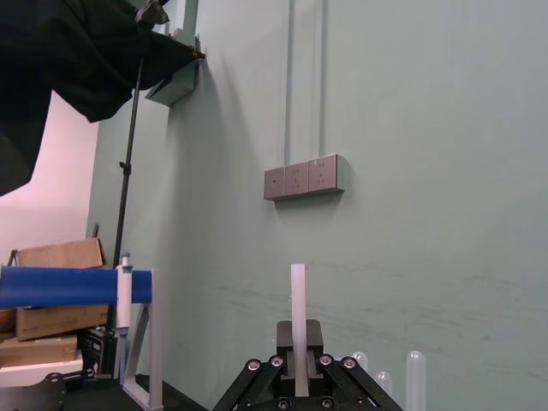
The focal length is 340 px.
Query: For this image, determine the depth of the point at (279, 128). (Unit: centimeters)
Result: 107.0 cm.
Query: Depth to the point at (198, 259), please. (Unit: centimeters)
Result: 131.7 cm.
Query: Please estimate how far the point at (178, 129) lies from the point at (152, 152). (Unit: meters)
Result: 0.288 m.
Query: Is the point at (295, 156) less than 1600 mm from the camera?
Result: Yes.
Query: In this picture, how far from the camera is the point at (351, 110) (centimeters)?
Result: 87.1 cm.
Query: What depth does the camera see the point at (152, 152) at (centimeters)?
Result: 181.3 cm.
